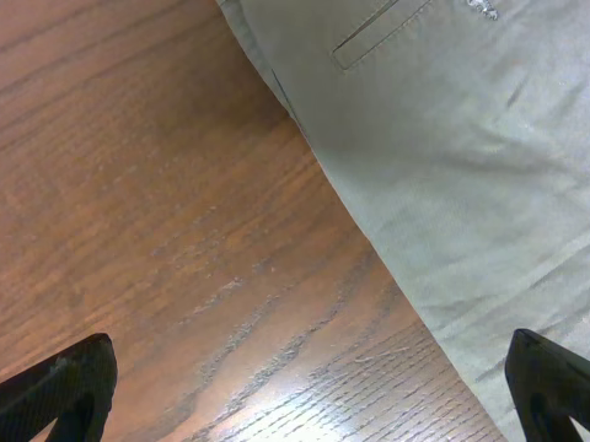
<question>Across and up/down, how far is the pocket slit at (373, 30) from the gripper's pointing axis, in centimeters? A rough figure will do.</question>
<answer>Right 3 centimeters, up 7 centimeters.</answer>
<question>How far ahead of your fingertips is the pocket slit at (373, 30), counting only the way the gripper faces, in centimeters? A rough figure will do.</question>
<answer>14 centimeters.</answer>
